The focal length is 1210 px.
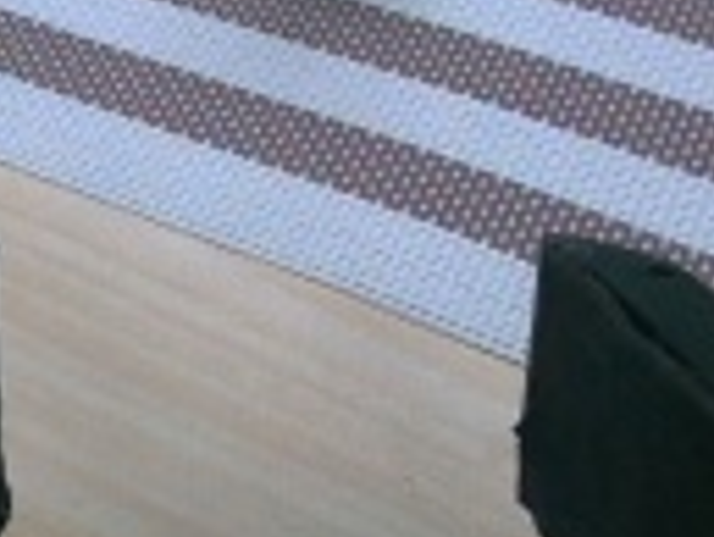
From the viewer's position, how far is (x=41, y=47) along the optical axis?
185 mm

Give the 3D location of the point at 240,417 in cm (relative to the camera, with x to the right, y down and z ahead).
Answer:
(-1.5, 1.9, 15.5)

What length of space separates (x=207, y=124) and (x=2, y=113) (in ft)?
0.10

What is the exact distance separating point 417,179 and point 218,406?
4.4 centimetres

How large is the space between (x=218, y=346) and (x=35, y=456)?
2.8cm

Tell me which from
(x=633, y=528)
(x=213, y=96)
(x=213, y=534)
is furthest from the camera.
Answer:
(x=213, y=96)

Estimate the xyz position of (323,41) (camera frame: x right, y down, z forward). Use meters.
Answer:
(-0.006, -0.035, 0.186)

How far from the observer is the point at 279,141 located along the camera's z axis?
176 mm

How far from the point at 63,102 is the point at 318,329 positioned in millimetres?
55

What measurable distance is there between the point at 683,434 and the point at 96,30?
0.13 meters

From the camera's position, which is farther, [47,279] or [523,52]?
[523,52]

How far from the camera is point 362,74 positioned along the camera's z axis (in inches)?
7.19

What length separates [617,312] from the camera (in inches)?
3.53

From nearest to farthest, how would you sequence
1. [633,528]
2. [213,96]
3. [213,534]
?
[633,528] < [213,534] < [213,96]

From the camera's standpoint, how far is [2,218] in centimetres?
16.9

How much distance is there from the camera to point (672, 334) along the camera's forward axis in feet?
0.28

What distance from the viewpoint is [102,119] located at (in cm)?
17.8

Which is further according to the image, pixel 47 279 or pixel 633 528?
pixel 47 279

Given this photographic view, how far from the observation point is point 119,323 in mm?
161

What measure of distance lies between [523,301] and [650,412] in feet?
0.26

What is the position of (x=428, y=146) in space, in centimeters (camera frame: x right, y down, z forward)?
(1.0, -1.8, 17.6)

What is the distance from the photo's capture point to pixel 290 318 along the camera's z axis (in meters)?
0.16

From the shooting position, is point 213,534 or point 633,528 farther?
point 213,534
